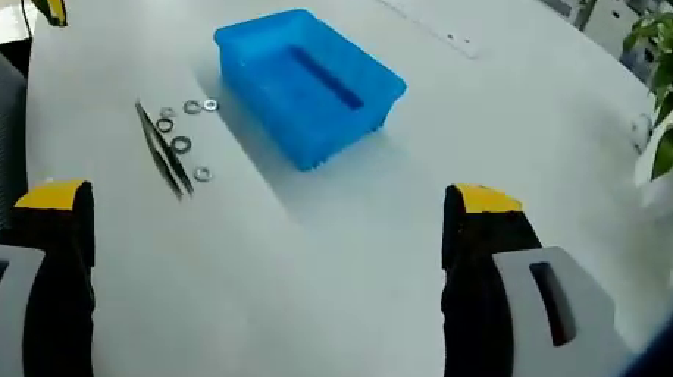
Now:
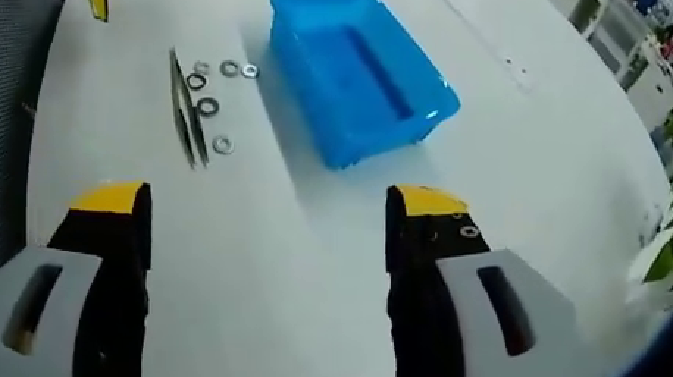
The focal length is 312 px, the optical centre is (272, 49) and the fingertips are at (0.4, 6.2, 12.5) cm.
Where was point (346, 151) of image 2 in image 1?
[312, 153]
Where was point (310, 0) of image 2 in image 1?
[250, 29]
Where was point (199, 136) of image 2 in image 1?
[180, 170]
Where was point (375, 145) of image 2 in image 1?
[339, 141]
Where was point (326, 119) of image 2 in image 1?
[288, 129]
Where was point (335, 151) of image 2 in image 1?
[303, 155]
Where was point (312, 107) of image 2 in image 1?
[272, 122]
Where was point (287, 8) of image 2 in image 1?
[230, 41]
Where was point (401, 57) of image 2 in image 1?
[345, 60]
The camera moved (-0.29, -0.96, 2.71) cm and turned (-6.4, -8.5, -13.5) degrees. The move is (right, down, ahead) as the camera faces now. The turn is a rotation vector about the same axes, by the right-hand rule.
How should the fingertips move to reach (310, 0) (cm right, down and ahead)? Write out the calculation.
In image 1: (250, 29)
Lens distortion: small
Without the rotation = (250, 29) rotated by (6.4, 8.5, 13.5) degrees = (306, -5)
Disparity in y = -5 - 0 = -5 px, too small to triangulate
Estimated depth: about 30.9 cm
Right of the camera = (x - centre x) * depth / focal length = (310 - 272) * 30.9 / 312 = 3.8 cm
Down from the camera = (y - centre y) * depth / focal length = (0 - 49) * 30.9 / 312 = -4.9 cm
Offset = (right, down, depth) - fingertips = (3.8, -4.9, 30.9) - (0.4, 6.2, 12.5) = (3.4, -11.1, 18.4) cm
Between the fingers? no
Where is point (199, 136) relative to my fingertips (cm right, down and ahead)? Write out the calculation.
In image 1: (180, 170)
Lens distortion: too large to triangulate
Estimated depth: about 22.8 cm
Right of the camera: about -5.6 cm
Down from the camera: about 6.7 cm
Offset = (right, down, depth) - fingertips = (-5.6, 6.7, 22.8) - (0.4, 6.2, 12.5) = (-6.0, 0.5, 10.3) cm
Between the fingers? no
